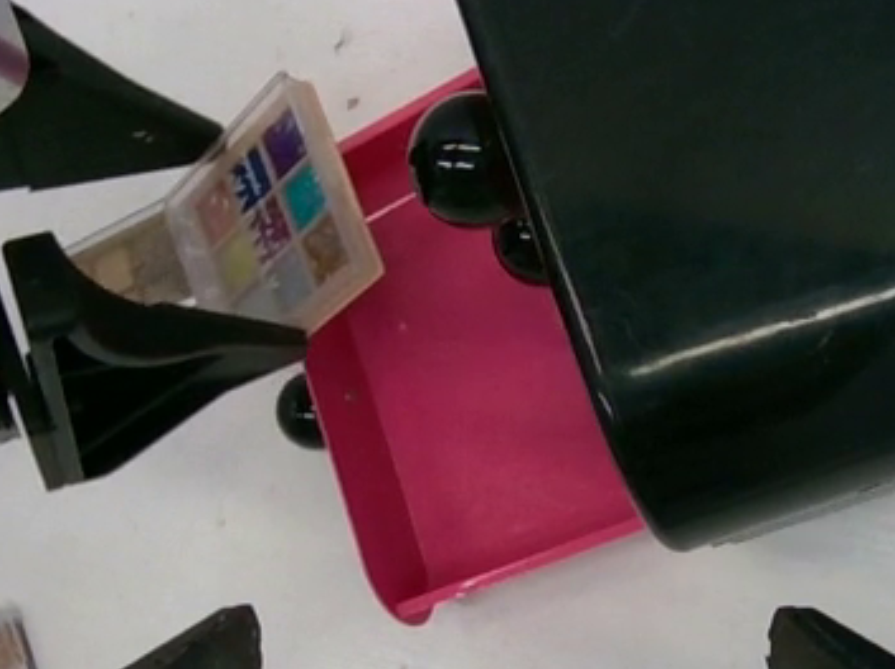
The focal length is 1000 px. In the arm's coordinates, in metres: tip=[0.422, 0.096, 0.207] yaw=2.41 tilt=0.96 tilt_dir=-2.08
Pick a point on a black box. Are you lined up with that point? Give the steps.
Black box: pixel (840, 117)
Spot straight below the gripper: (698, 593)
Error right in the image: about 0.051 m
Error up in the image: about 0.086 m
Image right, in the arm's axes = (cos(yaw), sin(yaw)) = (cos(2.41), sin(2.41)) = (-0.744, 0.668)
Image up, in the arm's axes = (-sin(yaw), cos(yaw)) = (-0.668, -0.744)
Move = error right * image right + error up * image up = 0.051 * (-0.744, 0.668) + 0.086 * (-0.668, -0.744) = (-0.095, -0.030) m
New position = tip + move = (0.422, 0.096) + (-0.095, -0.030) = (0.327, 0.066) m
Length of the move = sqrt((-0.095)^2 + (-0.030)^2) = 0.100 m
Lined up (within 0.02 m)? 0.100 >= 0.02, so no
